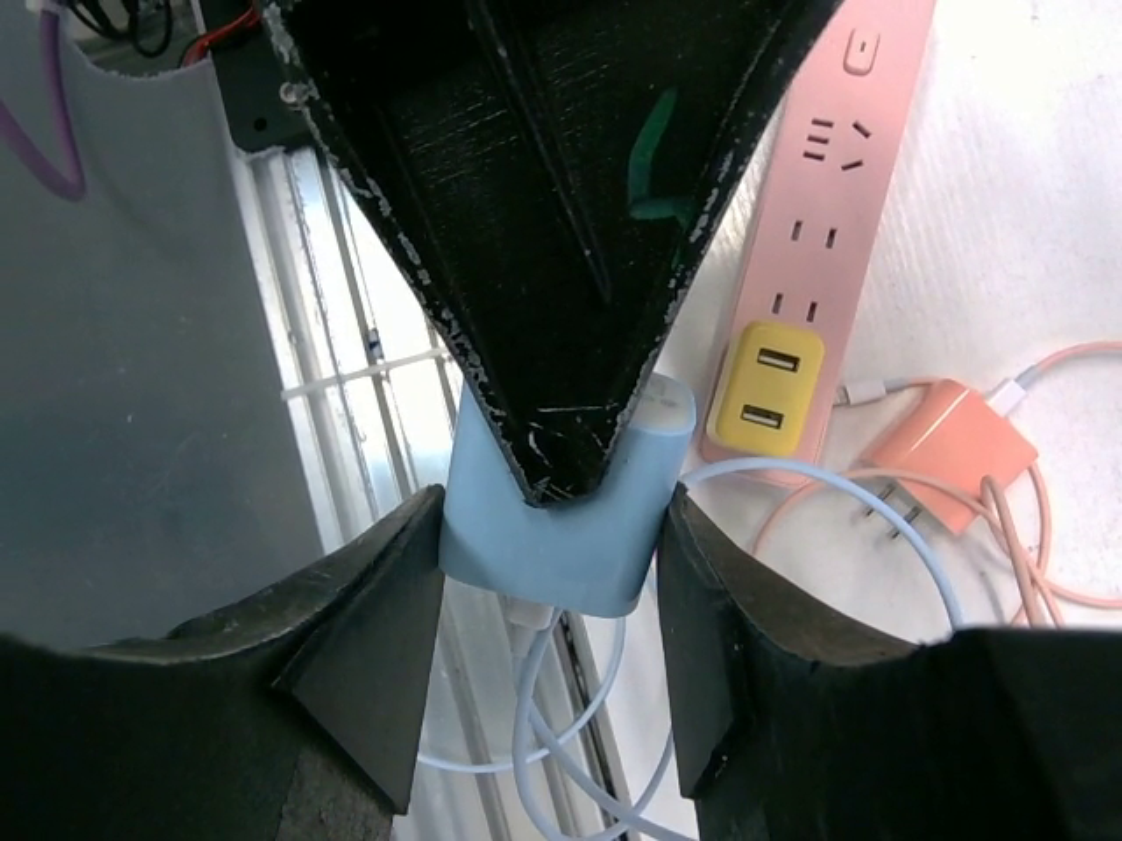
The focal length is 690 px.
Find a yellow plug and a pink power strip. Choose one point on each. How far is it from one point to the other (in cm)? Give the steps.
Yellow plug: pixel (768, 377), depth ≈ 21.0 cm
Pink power strip: pixel (819, 205), depth ≈ 25.3 cm
Gap in the image plane ≈ 7.3 cm
Depth gap = 25.3 - 21.0 = 4.3 cm
Straight-line distance = √(gap in the image plane² + depth gap²) = √(7.3² + 4.3²) = 8.5 cm
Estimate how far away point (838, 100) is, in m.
0.25
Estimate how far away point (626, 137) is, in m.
0.09
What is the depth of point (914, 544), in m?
0.26
